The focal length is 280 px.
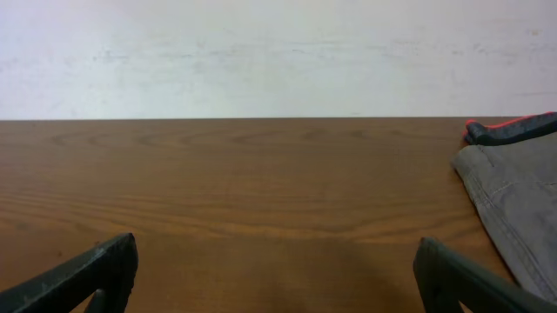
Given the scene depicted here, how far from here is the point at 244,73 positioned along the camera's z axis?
1.838 feet

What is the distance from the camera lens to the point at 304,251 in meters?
0.31

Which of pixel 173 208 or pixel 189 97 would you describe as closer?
pixel 173 208

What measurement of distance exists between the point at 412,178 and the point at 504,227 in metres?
0.12

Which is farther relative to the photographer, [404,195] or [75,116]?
[75,116]

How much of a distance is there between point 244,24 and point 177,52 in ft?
0.48

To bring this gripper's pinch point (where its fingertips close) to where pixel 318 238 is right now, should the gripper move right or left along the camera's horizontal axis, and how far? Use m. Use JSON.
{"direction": "right", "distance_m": 0.049}

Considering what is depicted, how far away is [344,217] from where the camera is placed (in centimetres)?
34.8

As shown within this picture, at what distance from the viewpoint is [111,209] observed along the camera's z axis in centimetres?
38.7

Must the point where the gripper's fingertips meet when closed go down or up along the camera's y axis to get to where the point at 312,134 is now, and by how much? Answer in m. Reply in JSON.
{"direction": "up", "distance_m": 0.075}

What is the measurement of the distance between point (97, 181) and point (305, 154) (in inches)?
13.39

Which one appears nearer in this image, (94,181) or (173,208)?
(173,208)

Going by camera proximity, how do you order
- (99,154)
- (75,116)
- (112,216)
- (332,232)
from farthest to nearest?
(75,116), (99,154), (112,216), (332,232)

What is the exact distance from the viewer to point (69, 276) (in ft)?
0.21

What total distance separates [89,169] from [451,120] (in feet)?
2.25

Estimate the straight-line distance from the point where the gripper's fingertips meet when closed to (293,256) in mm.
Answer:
221

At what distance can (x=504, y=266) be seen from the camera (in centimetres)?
27.5

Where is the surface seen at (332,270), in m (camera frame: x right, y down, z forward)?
(0.057, 0.117, 0.284)

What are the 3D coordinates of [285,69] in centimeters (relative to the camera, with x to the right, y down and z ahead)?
(1.8, -16.7, 55.1)

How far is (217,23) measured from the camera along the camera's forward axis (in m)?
0.52

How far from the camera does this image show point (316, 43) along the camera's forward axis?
52.4 centimetres

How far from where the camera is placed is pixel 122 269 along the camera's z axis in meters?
0.09

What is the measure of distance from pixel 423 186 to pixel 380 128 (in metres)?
0.19

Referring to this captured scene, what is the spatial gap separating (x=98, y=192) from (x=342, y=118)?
466 millimetres

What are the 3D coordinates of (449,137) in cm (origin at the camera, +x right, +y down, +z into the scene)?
(31.3, -3.2, 50.6)

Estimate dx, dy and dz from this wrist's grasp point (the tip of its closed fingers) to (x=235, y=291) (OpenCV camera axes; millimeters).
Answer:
(-39, 96, 175)

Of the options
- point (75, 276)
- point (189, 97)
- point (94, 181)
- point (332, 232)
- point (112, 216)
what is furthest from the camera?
point (189, 97)
